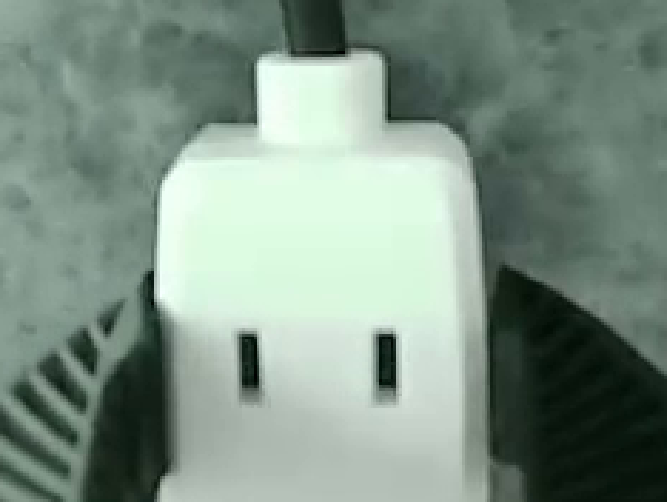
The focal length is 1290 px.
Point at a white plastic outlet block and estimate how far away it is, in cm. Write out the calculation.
Location: (317, 389)
Opposite edges: (168, 371), (484, 364)
Apparent size = √((484 - 168)² + (371 - 364)²) = 316 px
Actual size ≈ 2.7 cm
Depth = focal length × actual size / apparent size = 1290 × 2.7 / 316 = 11.0 cm
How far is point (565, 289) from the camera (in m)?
0.128
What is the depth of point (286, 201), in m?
0.107
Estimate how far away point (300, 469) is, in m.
0.111
